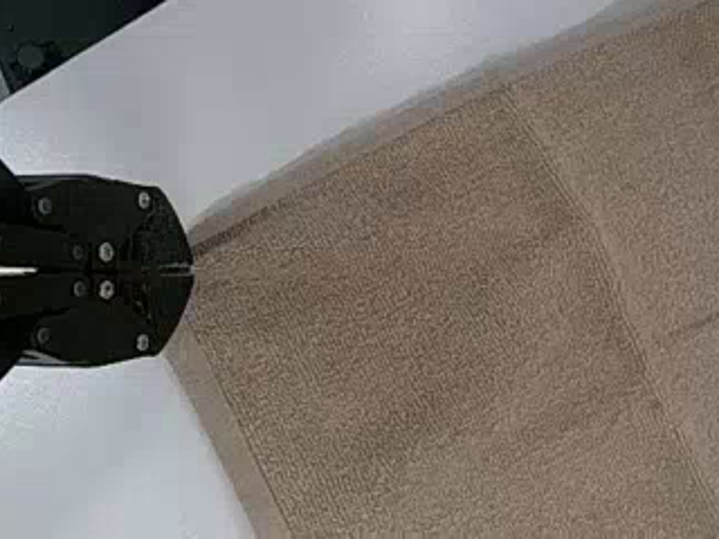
pixel x=311, y=30 z distance from camera:
33.0 centimeters
pixel x=389, y=21 camera depth:
33.8 centimeters
distance camera to pixel x=64, y=129:
30.5 centimeters
viewer distance to pixel x=223, y=99:
32.5 centimeters
pixel x=335, y=23 camera range:
33.2 centimeters
pixel x=250, y=104 z-depth:
32.8 centimeters
